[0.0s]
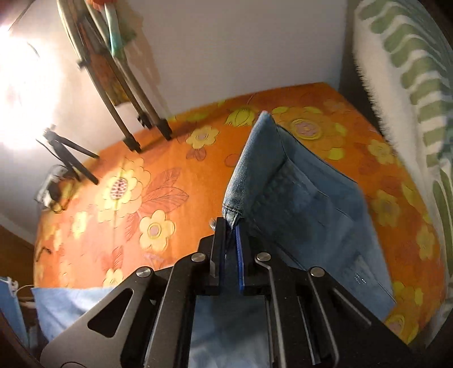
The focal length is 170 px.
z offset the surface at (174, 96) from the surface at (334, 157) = 8.3 cm
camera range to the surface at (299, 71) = 36.2 cm
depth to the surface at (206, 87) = 36.2 cm
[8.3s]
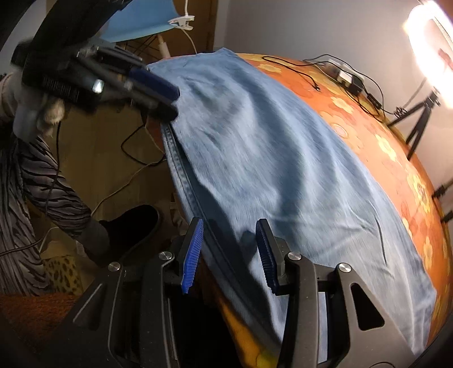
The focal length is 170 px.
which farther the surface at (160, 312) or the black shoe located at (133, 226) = the black shoe located at (133, 226)
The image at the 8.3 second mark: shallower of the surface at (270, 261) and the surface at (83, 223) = the surface at (270, 261)
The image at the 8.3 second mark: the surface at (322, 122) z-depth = 23.7 cm
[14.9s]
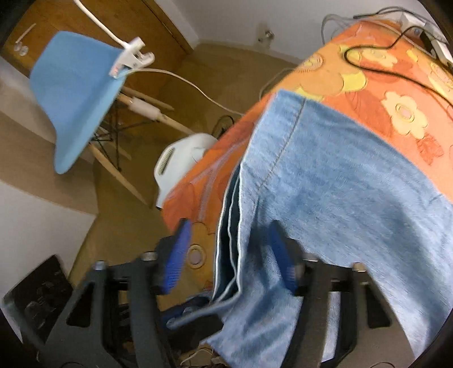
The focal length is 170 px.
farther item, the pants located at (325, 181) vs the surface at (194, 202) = the surface at (194, 202)
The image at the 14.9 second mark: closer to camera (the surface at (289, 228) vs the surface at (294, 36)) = the surface at (289, 228)
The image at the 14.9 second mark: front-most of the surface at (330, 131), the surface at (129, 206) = the surface at (330, 131)
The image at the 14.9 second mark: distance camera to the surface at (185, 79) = 90.0 cm
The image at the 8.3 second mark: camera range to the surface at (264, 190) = 15.8 cm
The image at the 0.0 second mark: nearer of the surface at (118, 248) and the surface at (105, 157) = the surface at (118, 248)
